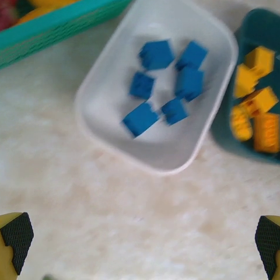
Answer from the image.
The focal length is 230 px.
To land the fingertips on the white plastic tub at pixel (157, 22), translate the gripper 2.2 cm right, 8.3 cm up and 33.8 cm forward.
